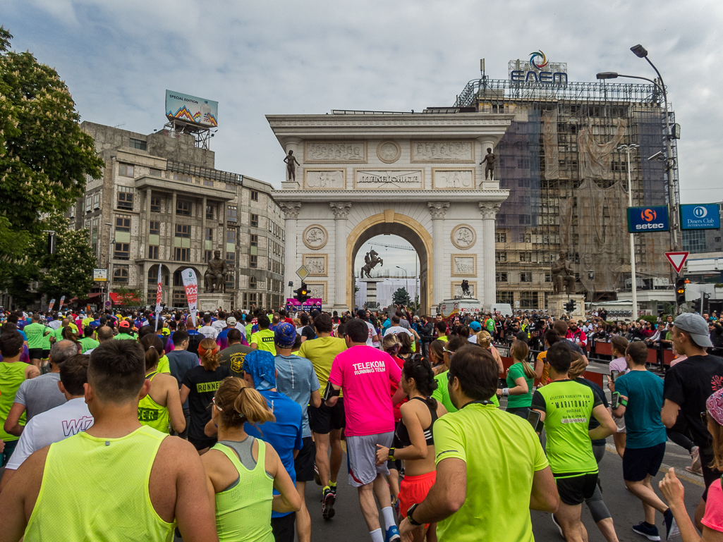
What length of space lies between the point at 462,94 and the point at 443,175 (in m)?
36.8

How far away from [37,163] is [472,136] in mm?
26687

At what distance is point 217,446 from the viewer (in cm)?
288

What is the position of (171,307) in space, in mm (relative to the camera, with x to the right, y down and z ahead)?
(-18857, 3645, 48750)

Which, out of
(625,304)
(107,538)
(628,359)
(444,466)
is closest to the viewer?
(107,538)

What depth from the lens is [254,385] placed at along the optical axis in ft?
13.9

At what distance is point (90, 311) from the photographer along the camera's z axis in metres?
21.5

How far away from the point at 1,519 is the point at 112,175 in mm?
55059

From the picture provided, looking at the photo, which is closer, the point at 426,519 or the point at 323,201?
the point at 426,519

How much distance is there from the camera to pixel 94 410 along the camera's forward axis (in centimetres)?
226

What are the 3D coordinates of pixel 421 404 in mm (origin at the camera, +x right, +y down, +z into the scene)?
(487, 1088, 3980)

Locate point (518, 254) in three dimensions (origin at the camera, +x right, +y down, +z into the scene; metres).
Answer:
(19.22, -2.08, 60.22)

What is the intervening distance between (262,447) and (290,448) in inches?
41.9

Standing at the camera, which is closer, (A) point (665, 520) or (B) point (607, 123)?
(A) point (665, 520)

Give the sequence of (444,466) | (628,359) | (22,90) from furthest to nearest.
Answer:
(22,90) > (628,359) > (444,466)

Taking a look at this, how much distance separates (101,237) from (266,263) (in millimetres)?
20170

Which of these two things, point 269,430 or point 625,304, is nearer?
point 269,430

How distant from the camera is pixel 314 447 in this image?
4984 millimetres

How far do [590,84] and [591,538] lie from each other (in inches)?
2696

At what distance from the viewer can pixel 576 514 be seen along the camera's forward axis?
13.7ft

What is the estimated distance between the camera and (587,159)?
52.4 m

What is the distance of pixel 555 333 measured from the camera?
722 cm

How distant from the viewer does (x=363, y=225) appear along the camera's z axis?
115ft
